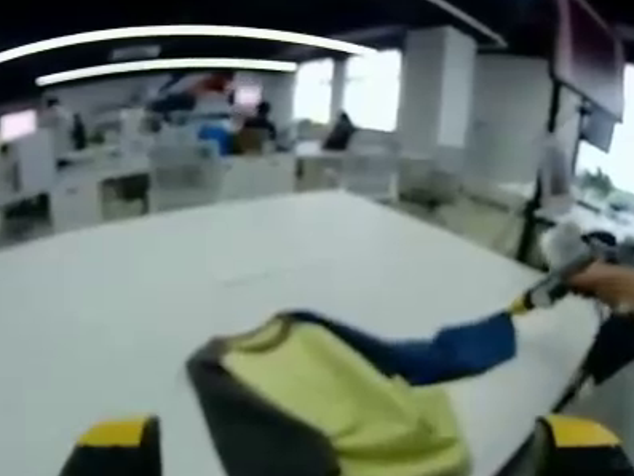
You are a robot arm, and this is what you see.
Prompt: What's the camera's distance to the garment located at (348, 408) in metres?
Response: About 0.37 m.

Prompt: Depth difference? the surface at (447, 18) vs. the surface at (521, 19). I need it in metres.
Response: About 0.51 m.

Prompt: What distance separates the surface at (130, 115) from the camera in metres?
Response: About 5.10 m.

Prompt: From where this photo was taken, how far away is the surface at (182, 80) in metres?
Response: About 6.18 m.

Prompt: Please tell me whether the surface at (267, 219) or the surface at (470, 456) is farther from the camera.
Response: The surface at (267, 219).

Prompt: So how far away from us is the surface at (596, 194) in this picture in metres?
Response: About 2.66 m.

